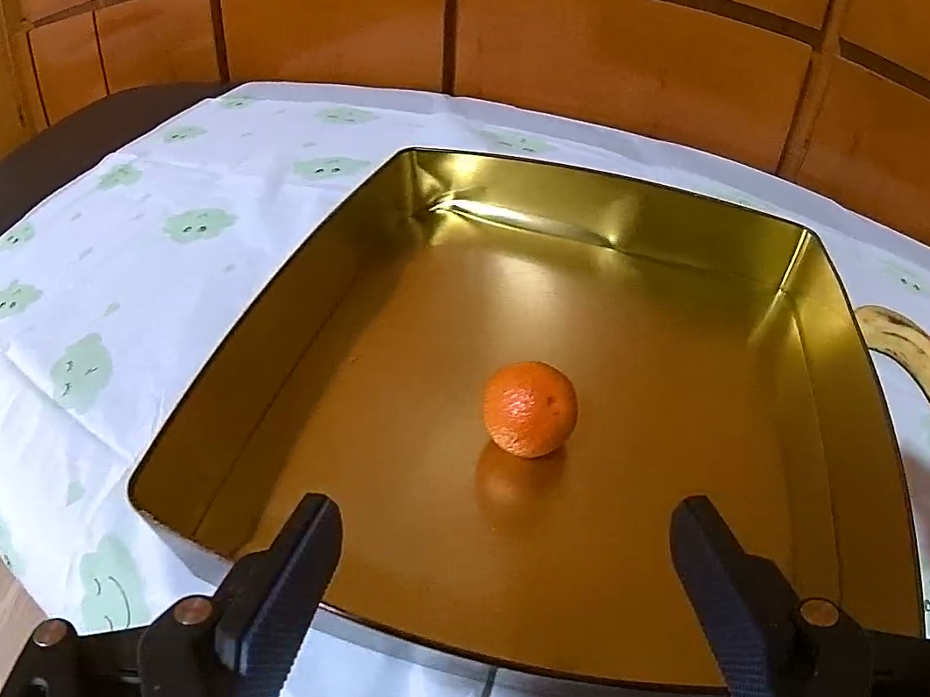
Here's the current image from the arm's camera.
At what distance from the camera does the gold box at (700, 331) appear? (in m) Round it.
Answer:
~0.30 metres
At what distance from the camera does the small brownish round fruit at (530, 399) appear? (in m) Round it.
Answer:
~0.21 metres
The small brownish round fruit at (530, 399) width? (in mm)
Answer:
~37 millimetres
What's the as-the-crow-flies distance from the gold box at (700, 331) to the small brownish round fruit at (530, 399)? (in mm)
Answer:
~140 millimetres
